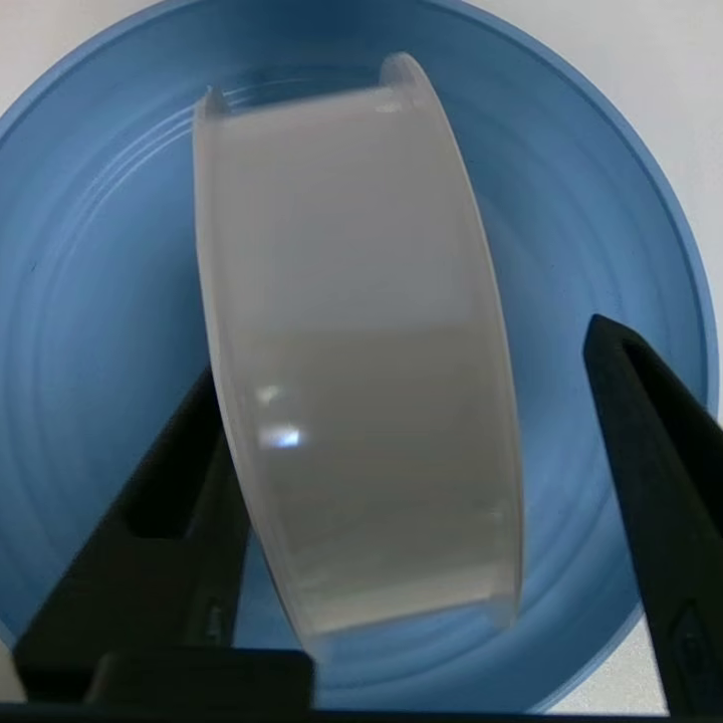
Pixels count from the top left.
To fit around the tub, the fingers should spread 4.1 centimetres.
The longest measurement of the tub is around 8.6 centimetres.
